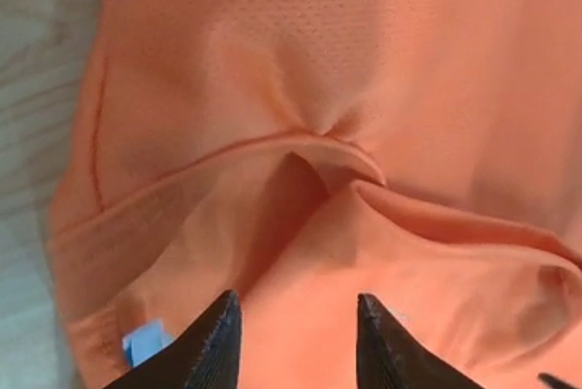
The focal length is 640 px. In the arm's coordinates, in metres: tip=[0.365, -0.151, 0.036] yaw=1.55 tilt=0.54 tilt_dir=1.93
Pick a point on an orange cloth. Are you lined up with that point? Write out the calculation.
Orange cloth: at (447, 75)
Going straight down, the gripper lands at: (253, 256)
Error right in the picture ≈ 0.052 m
Error up in the picture ≈ 0.041 m
Picture right, in the arm's axes = (cos(yaw), sin(yaw)) = (cos(1.55), sin(1.55)) = (0.021, 1.000)
Picture up, in the arm's axes = (-sin(yaw), cos(yaw)) = (-1.000, 0.021)
Move = error right * picture right + error up * picture up = 0.052 * (0.021, 1.000) + 0.041 * (-1.000, 0.021) = (-0.040, 0.053) m
New position = tip + move = (0.365, -0.151) + (-0.040, 0.053) = (0.325, -0.098) m
Length of the move = sqrt((-0.040)^2 + 0.053^2) = 0.066 m
Lined up (within 0.02 m)? 0.066 >= 0.02, so no
